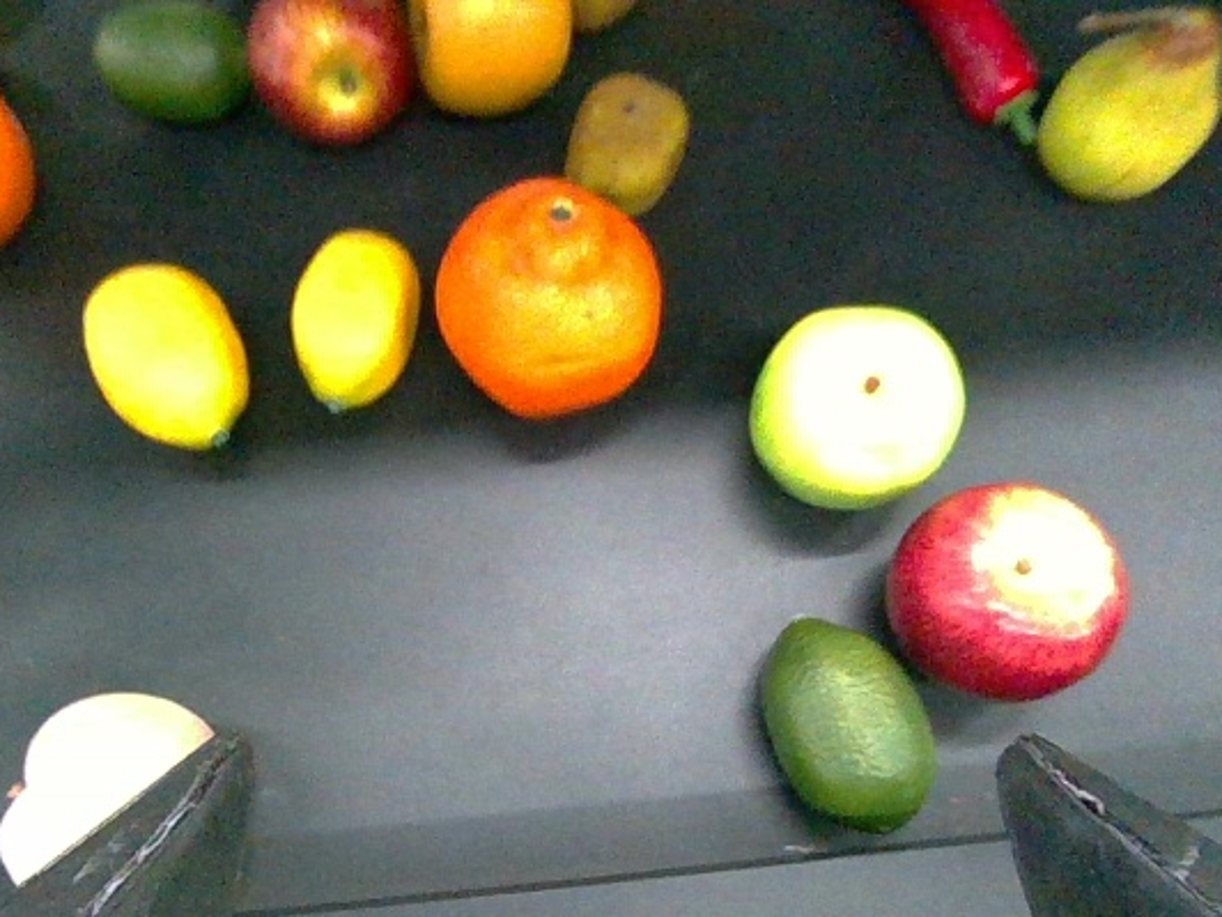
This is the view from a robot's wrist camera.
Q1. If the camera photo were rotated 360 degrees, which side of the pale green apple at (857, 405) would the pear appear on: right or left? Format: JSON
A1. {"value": "right"}

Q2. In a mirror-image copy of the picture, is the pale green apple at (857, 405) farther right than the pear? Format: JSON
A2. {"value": "yes"}

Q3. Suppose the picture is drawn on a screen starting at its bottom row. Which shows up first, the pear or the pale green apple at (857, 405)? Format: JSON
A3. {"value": "the pale green apple"}

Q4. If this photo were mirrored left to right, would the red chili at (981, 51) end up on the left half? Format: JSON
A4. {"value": "yes"}

